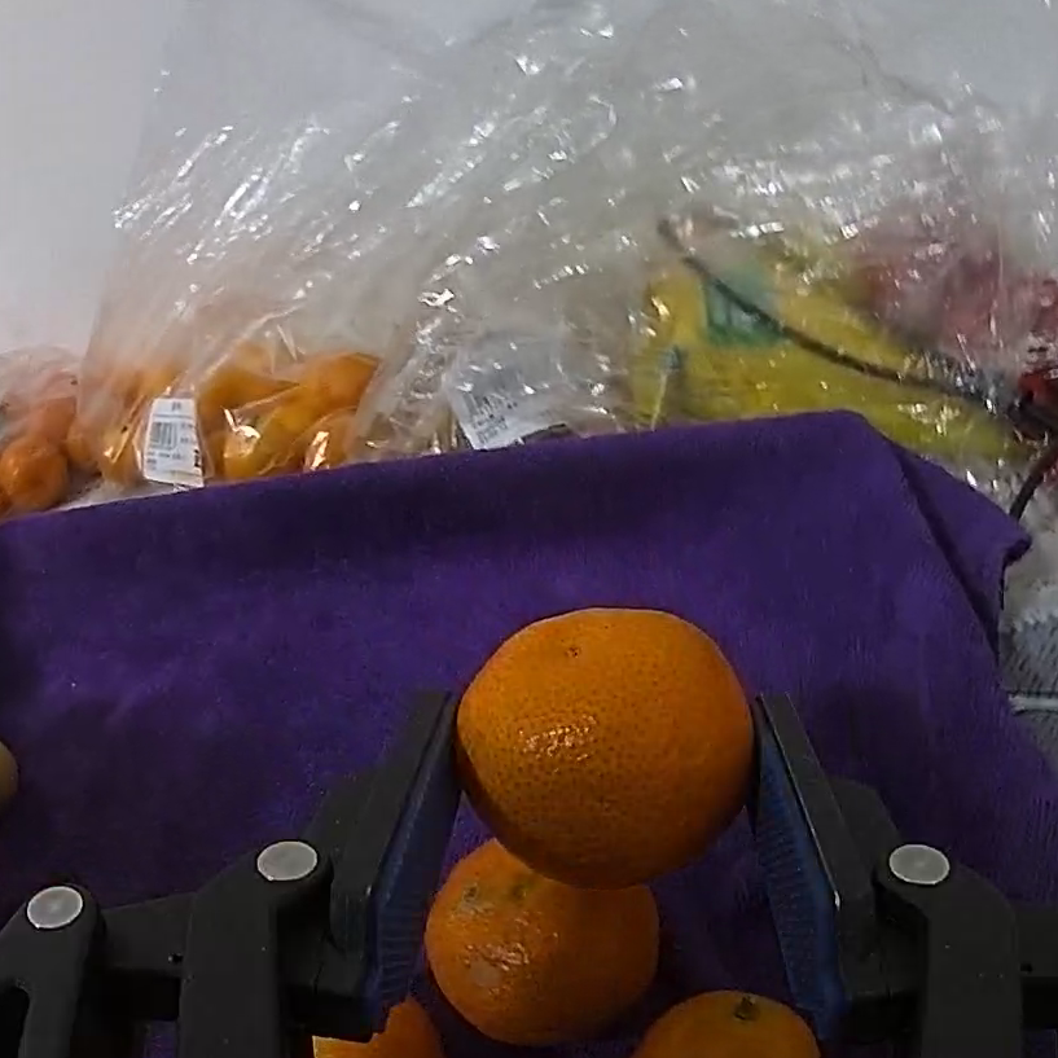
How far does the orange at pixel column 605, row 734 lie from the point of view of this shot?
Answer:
9.9 cm.
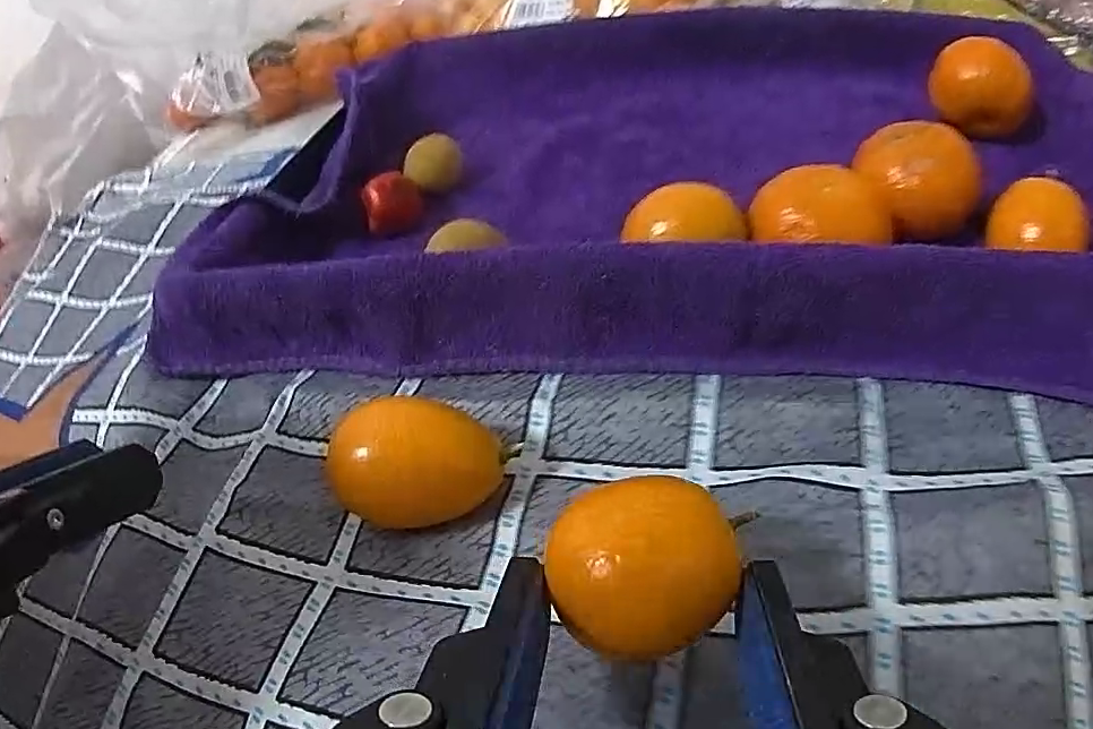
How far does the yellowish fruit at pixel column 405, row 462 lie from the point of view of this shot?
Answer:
14.9 cm.
